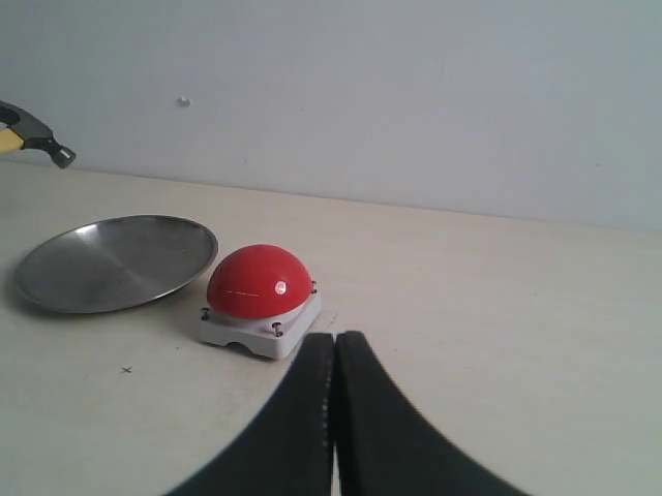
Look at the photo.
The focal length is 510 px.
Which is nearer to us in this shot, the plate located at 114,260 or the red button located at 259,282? The red button
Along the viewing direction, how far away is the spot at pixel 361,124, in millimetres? Approximately 692 mm
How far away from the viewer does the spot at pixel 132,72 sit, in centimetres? Approximately 76.8 cm
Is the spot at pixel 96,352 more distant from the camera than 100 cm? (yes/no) No
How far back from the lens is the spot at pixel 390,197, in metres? Approximately 0.730 m
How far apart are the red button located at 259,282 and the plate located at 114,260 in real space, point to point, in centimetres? Approximately 25.5 cm
